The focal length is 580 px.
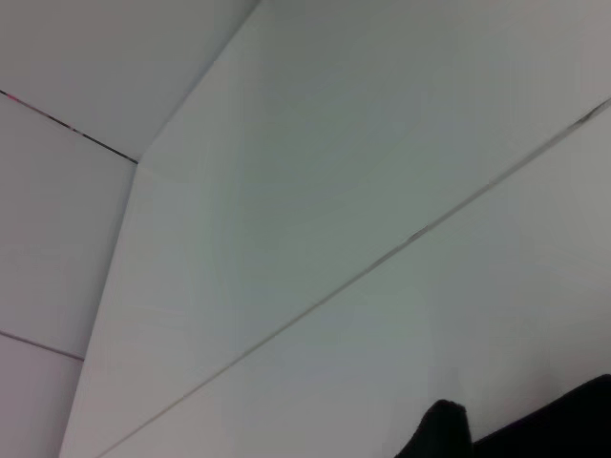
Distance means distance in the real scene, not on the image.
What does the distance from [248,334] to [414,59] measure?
0.820 feet

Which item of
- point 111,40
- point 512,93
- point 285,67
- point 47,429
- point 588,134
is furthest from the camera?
point 111,40

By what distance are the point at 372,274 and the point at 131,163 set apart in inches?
31.99

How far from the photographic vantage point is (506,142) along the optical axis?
31.9 centimetres

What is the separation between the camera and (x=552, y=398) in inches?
9.23

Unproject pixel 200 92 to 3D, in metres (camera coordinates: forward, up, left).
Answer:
(0.937, 0.223, 0.178)

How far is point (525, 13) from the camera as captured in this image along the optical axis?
35.4 cm

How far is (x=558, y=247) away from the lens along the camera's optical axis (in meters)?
0.26

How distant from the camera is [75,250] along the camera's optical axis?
0.92 m

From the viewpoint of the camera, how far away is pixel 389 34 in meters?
0.49

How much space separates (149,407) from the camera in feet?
1.85

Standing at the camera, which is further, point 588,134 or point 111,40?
point 111,40

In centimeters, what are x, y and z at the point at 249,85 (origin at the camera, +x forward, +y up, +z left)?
(74.7, 18.7, 7.9)

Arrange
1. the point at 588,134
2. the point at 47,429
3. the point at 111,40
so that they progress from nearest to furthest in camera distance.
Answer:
the point at 588,134 → the point at 47,429 → the point at 111,40

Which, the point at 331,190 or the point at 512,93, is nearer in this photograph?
the point at 512,93

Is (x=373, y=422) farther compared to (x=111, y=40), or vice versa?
(x=111, y=40)

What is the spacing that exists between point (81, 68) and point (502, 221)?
0.83 metres

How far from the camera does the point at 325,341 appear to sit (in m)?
0.38

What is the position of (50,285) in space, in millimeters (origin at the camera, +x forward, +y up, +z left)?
(866, -82, 387)

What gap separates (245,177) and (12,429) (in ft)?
1.50

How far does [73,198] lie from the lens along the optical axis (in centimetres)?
95.9

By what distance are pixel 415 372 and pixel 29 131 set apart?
875 mm

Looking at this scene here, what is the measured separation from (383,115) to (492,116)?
0.12 m
